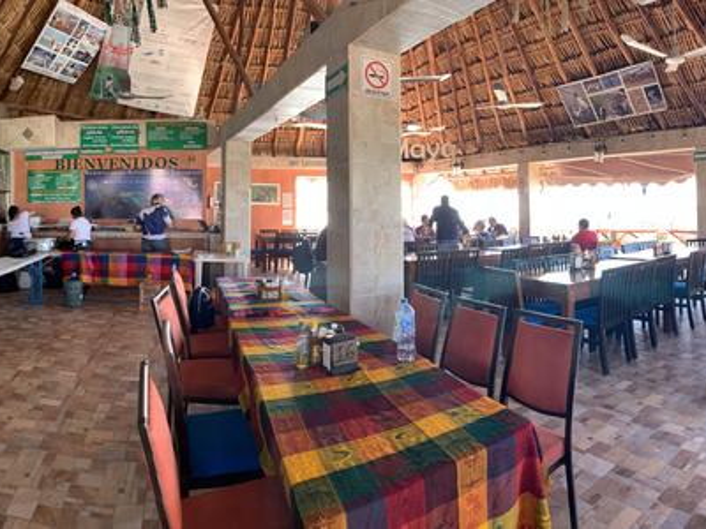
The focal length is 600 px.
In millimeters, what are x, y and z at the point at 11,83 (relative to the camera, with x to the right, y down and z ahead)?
(-4987, -2656, 7999)

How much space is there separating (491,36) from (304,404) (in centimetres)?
1052

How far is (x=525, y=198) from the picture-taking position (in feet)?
44.6

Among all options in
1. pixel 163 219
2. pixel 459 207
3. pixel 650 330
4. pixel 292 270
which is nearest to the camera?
pixel 650 330

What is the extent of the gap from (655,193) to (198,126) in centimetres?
1140

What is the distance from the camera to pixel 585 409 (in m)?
4.04

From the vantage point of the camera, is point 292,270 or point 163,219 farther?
point 292,270

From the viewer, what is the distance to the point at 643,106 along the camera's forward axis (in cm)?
1094

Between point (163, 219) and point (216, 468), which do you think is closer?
point (216, 468)

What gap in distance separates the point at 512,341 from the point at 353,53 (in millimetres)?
1955

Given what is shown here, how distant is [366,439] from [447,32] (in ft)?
36.0

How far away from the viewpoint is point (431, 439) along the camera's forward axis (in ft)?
5.46

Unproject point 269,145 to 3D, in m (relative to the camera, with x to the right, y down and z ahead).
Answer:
(-2.17, -2.99, 14.86)

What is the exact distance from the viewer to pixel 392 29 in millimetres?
3479

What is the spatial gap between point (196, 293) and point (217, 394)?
160cm

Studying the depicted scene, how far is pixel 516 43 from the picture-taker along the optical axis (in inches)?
436

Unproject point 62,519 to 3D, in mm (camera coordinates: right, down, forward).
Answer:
(-1214, 1070, 2326)

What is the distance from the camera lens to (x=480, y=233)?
12008 millimetres

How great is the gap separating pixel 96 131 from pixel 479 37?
6.90m

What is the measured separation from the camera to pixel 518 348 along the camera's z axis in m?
2.75

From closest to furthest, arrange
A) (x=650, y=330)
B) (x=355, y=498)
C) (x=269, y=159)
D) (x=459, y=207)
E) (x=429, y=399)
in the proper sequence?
1. (x=355, y=498)
2. (x=429, y=399)
3. (x=650, y=330)
4. (x=269, y=159)
5. (x=459, y=207)

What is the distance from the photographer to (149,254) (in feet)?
26.2

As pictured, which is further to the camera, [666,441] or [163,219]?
[163,219]
